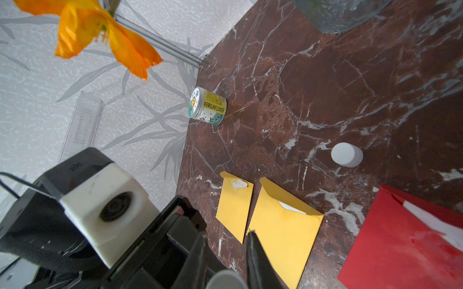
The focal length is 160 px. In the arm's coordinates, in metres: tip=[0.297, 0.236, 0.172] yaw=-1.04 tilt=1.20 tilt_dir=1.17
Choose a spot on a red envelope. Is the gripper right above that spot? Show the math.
Red envelope: at (401, 255)
Going straight down, the gripper lands at: (352, 229)
Gap right in the image: about 0.034 m
Gap up in the image: about -0.018 m
Image right, in the arm's axes = (cos(yaw), sin(yaw)) = (cos(-1.04), sin(-1.04)) = (0.506, -0.862)
Image up, in the arm's axes = (-sin(yaw), cos(yaw)) = (0.862, 0.506)
Move = gap right * image right + gap up * image up = 0.034 * (0.506, -0.862) + (-0.018) * (0.862, 0.506) = (0.002, -0.038) m
New position = tip + move = (0.297, 0.236) + (0.002, -0.038) = (0.299, 0.198) m
Length of the move = sqrt(0.002^2 + (-0.038)^2) = 0.038 m
Lined up (within 0.02 m)? 0.038 >= 0.02, so no
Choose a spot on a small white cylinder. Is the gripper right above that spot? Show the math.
Small white cylinder: at (346, 154)
Going straight down, the gripper lands at: (352, 229)
Gap right in the image: about 0.020 m, ignoring height (the point only appears left of the landing spot because of the viewpoint)
Gap up in the image: about 0.071 m
Image right, in the arm's axes = (cos(yaw), sin(yaw)) = (cos(-1.04), sin(-1.04)) = (0.506, -0.862)
Image up, in the arm's axes = (-sin(yaw), cos(yaw)) = (0.862, 0.506)
Move = gap right * image right + gap up * image up = 0.020 * (0.506, -0.862) + 0.071 * (0.862, 0.506) = (0.071, 0.019) m
New position = tip + move = (0.297, 0.236) + (0.071, 0.019) = (0.368, 0.255) m
Length of the move = sqrt(0.071^2 + 0.019^2) = 0.073 m
Lined up (within 0.02 m)? 0.073 >= 0.02, so no
